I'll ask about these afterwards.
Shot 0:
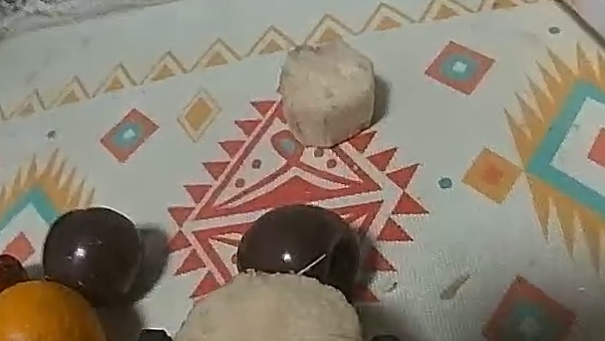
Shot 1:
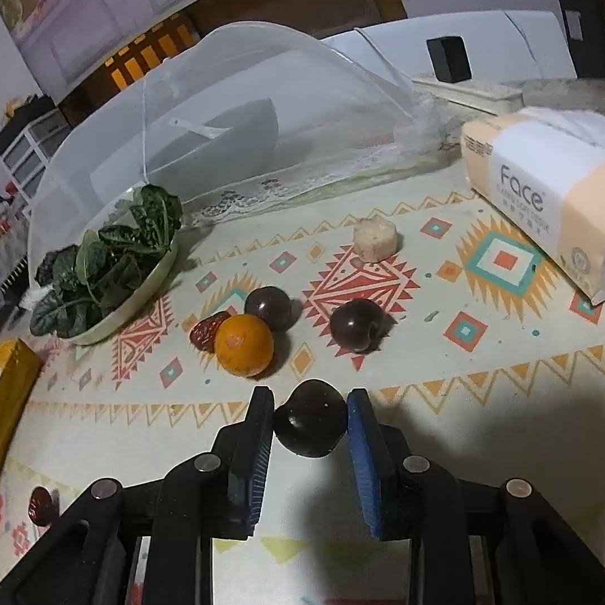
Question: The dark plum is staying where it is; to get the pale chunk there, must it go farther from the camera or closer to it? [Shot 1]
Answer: closer

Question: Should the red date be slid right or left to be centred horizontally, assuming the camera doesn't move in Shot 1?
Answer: right

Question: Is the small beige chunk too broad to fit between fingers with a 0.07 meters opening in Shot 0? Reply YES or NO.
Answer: NO

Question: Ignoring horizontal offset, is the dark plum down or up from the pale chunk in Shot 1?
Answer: down

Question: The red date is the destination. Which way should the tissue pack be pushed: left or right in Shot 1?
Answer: left

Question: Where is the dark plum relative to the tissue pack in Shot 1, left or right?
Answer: left

